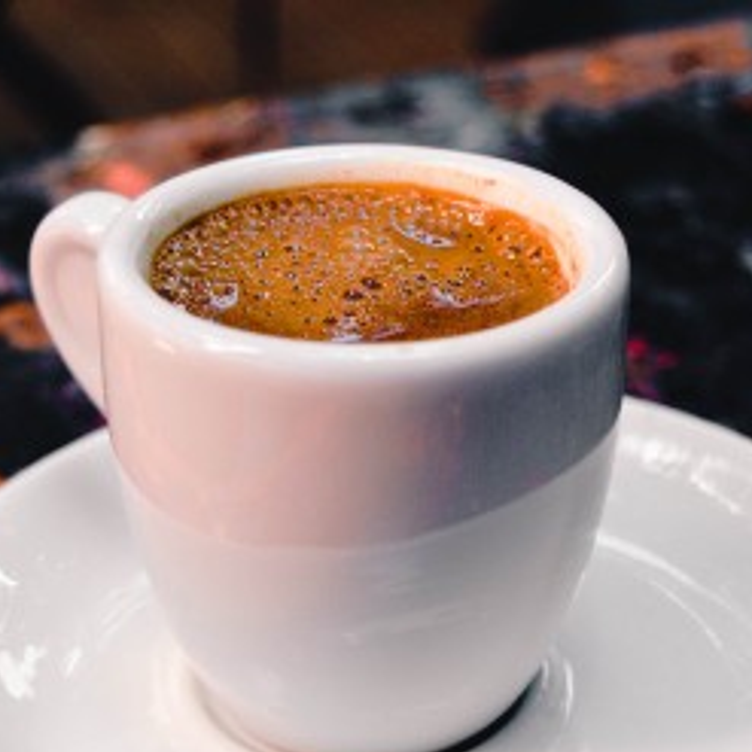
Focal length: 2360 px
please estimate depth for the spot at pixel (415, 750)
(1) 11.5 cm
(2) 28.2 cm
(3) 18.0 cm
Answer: 2
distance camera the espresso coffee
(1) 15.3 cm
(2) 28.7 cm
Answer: 2
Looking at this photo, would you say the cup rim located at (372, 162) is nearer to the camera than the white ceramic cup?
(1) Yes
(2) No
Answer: 2
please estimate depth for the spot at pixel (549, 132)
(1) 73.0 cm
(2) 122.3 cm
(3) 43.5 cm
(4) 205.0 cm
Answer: 3
